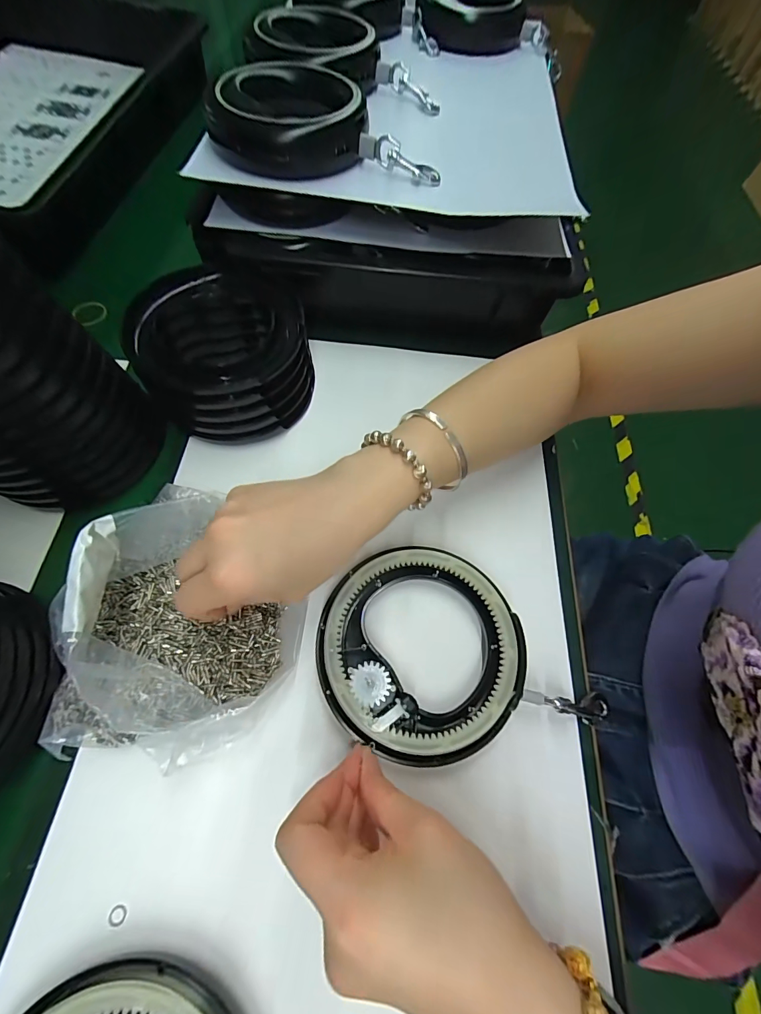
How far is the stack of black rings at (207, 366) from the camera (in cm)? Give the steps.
Edges: (122, 349), (310, 349)
True span ~ 15.4 cm
Apparent span = 310 - 122 = 188 px
Focal length ~ 390 px
Distance = focal length * true span / apparent span = 390 * 15.4 / 188 = 31.9 cm
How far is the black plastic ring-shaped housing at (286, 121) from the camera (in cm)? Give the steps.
Edges: (205, 120), (368, 120)
True span ~ 13.4 cm
Apparent span = 368 - 205 = 163 px
Distance = focal length * true span / apparent span = 390 * 13.4 / 163 = 32.1 cm
